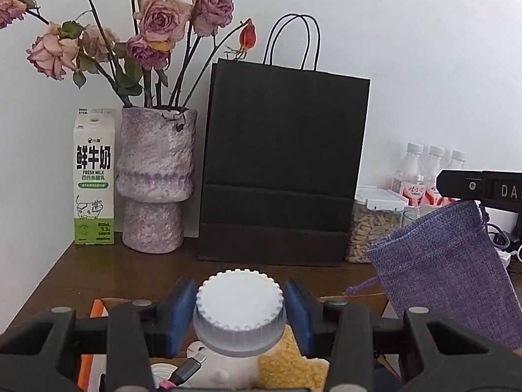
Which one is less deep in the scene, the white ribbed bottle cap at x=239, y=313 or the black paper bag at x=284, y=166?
white ribbed bottle cap
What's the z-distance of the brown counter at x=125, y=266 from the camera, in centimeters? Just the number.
56.1
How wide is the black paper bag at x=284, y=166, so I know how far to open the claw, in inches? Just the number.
10.0
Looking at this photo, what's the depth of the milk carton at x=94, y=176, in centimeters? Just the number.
58.5
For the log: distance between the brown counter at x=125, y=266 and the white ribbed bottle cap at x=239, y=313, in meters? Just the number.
0.465
